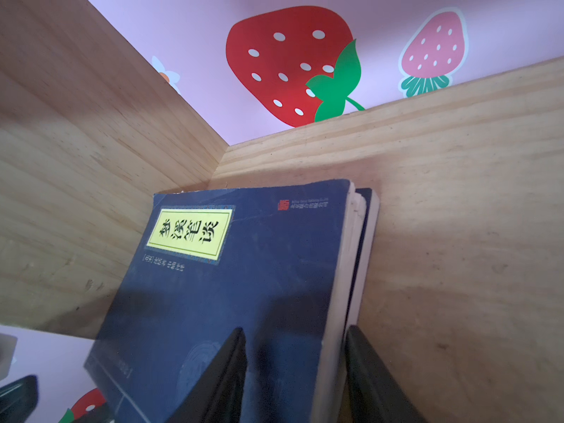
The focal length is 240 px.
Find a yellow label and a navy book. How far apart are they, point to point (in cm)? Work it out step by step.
Yellow label: at (190, 231), depth ≈ 16.9 cm
Navy book: at (244, 257), depth ≈ 12.5 cm
Difference across the image ≈ 4.9 cm
Depth difference = 16.9 - 12.5 = 4.4 cm
Distance = √(difference across the image² + depth difference²) = √(4.9² + 4.4²) = 6.6 cm
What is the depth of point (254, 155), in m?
0.231
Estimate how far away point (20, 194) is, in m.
0.152
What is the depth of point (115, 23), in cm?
33.4
